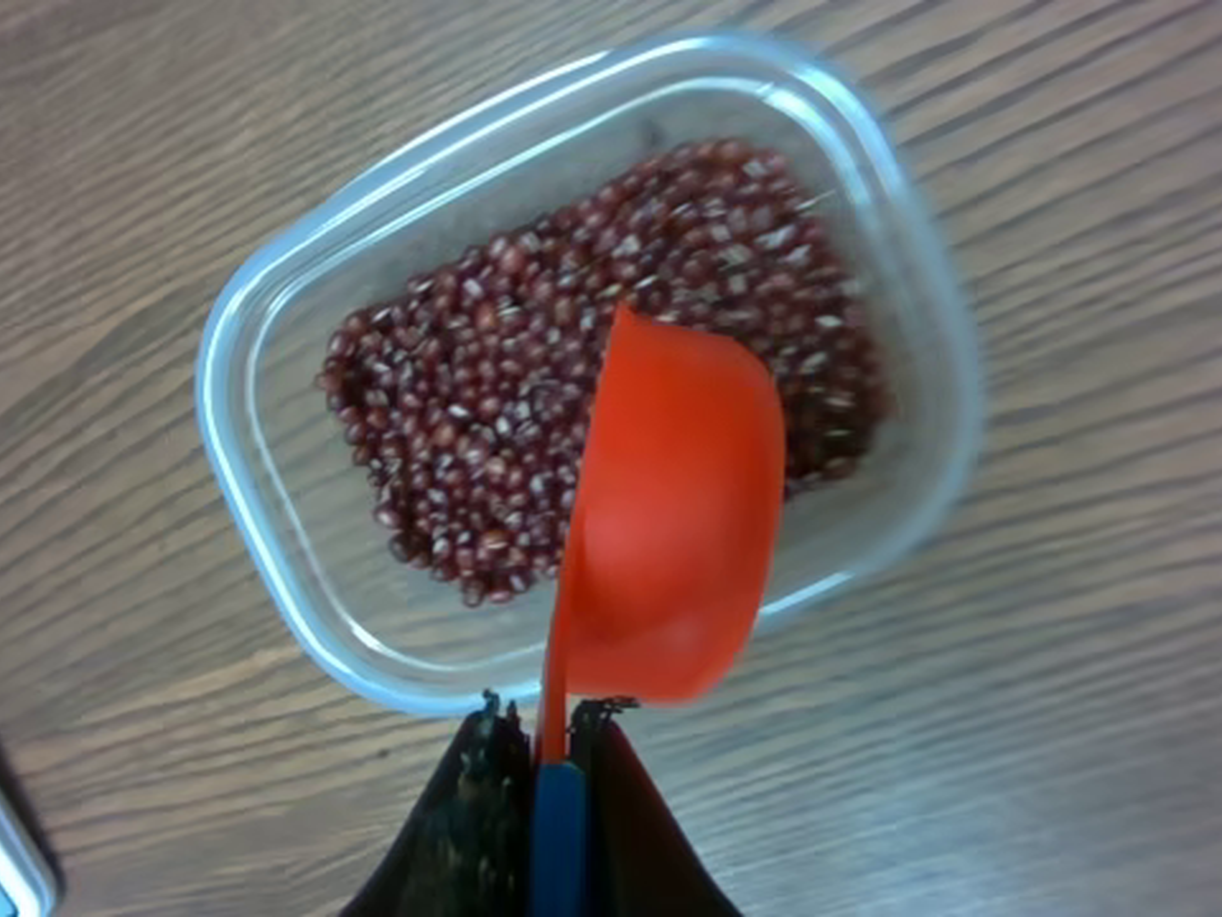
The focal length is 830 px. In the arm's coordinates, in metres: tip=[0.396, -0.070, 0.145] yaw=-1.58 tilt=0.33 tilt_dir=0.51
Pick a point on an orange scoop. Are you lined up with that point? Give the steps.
Orange scoop: at (675, 520)
Where the gripper would land: (653, 499)
Offset right in the image ≈ 0.012 m
Offset up in the image ≈ 0.025 m (measured in the arm's xy plane; from this camera angle, the point appears below the landing spot)
Image right, in the arm's axes = (cos(yaw), sin(yaw)) = (cos(-1.58), sin(-1.58)) = (-0.009, -1.000)
Image up, in the arm's axes = (-sin(yaw), cos(yaw)) = (1.000, -0.009)
Move = offset right × image right + offset up × image up = 0.012 × (-0.009, -1.000) + 0.025 × (1.000, -0.009) = (0.025, -0.012) m
Goal = tip + move = (0.396, -0.070) + (0.025, -0.012) = (0.421, -0.082) m
Distance to move = √(0.025² + (-0.012)²) = 0.028 m
Lined up (within 0.02 m)? 0.028 ≥ 0.02, so no
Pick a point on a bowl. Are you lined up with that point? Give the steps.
Bowl: at (551, 138)
Where the gripper would land: (653, 499)
Offset right in the image ≈ -0.018 m
Offset up in the image ≈ 0.088 m
Image right, in the arm's axes = (cos(yaw), sin(yaw)) = (cos(-1.58), sin(-1.58)) = (-0.009, -1.000)
Image up, in the arm's axes = (-sin(yaw), cos(yaw)) = (1.000, -0.009)
Move = offset right × image right + offset up × image up = -0.018 × (-0.009, -1.000) + 0.088 × (1.000, -0.009) = (0.088, 0.017) m
Goal = tip + move = (0.396, -0.070) + (0.088, 0.017) = (0.484, -0.053) m
Distance to move = √(0.088² + 0.017²) = 0.090 m
Lined up (within 0.02 m)? 0.090 ≥ 0.02, so no
